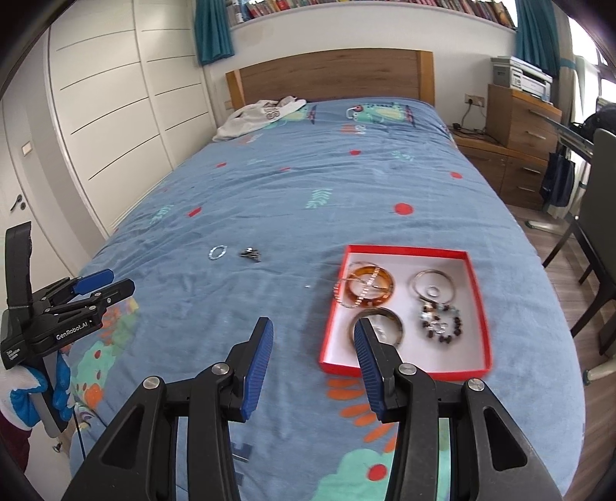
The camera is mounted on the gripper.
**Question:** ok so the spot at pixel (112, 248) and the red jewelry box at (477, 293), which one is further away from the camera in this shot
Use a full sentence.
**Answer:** Between the spot at pixel (112, 248) and the red jewelry box at (477, 293), the one lying at greater depth is the spot at pixel (112, 248).

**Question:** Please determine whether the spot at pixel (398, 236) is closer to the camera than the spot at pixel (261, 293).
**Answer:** no

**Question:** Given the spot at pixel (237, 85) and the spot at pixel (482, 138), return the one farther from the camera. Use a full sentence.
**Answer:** Measured from the camera, the farther of the spot at pixel (237, 85) and the spot at pixel (482, 138) is the spot at pixel (237, 85).

